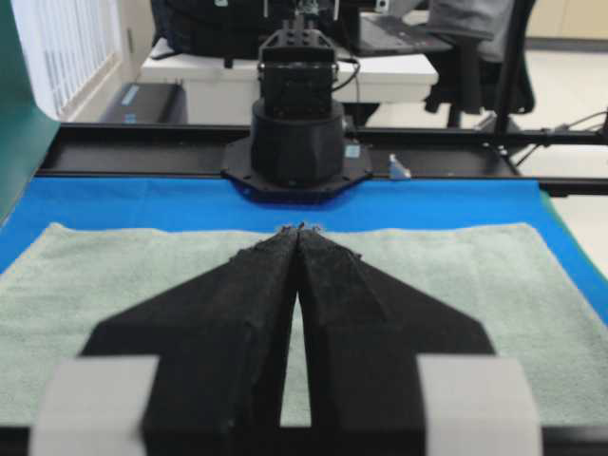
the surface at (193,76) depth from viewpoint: 122.6 centimetres
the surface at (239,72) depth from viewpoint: 123.0 centimetres
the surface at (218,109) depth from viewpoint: 126.4 centimetres
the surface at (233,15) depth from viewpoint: 120.1 centimetres
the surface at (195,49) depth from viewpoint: 125.8 centimetres
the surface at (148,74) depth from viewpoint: 123.2 centimetres
